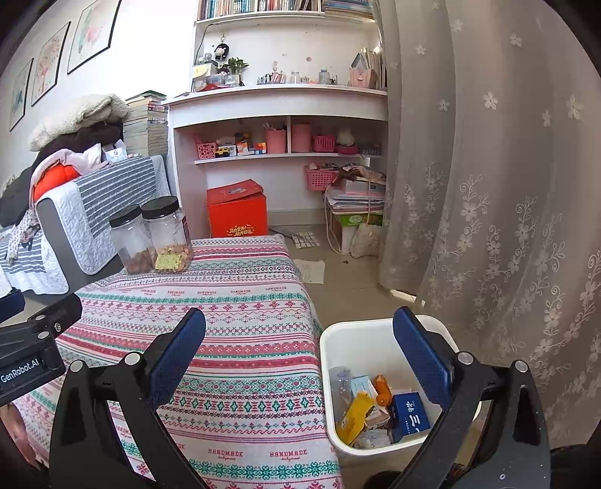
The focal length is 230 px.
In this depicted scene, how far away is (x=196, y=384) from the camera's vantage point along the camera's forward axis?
0.834 feet

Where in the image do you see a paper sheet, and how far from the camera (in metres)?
(309, 269), 0.990 metres

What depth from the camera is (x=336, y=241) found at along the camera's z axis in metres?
1.165

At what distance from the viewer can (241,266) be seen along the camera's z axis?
517 mm

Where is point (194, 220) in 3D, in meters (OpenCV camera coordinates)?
(-0.517, -0.125, 1.044)

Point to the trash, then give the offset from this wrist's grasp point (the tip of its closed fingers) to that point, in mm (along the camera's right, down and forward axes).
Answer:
(375,408), offset (140, 272, 216)

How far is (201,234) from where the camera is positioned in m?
1.119

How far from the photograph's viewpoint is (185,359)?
8.2 centimetres

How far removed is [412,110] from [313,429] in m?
0.765

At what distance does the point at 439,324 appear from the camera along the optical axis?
0.340m

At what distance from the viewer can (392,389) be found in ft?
1.378

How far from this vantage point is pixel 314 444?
0.188 meters

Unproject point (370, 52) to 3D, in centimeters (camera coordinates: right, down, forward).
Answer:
(34.4, -96.0, 80.8)

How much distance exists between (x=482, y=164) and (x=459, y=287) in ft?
0.951

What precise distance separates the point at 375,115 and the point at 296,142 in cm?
42.1

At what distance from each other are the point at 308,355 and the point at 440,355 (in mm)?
274

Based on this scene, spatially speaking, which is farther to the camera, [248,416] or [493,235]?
[493,235]

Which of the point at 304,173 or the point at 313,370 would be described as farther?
the point at 304,173

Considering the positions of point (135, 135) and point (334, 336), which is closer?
point (334, 336)
